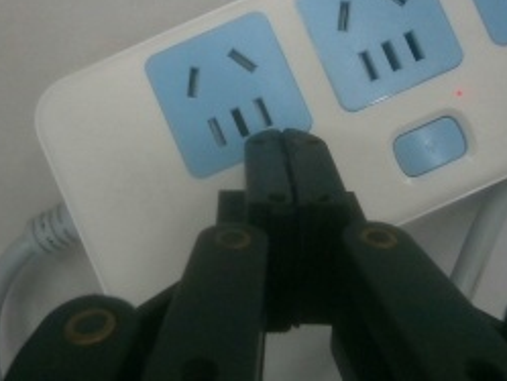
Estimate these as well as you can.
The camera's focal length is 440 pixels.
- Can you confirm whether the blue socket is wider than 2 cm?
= Yes
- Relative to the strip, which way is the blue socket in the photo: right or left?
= right
